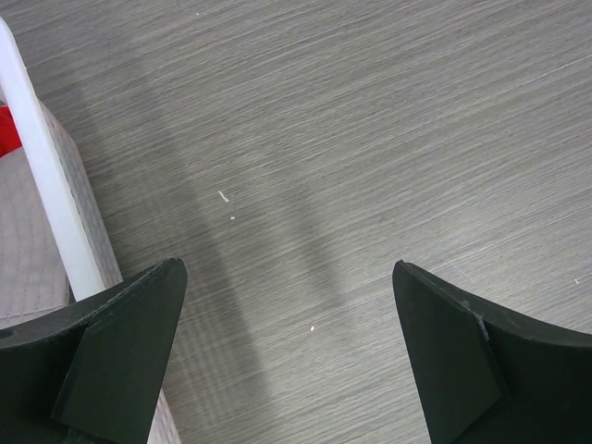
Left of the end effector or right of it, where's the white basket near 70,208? Left.
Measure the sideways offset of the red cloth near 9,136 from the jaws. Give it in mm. 180 millimetres left.
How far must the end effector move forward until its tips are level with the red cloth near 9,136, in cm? 11.1 centimetres.
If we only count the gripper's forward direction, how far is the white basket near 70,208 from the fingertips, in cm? 3.1 centimetres.
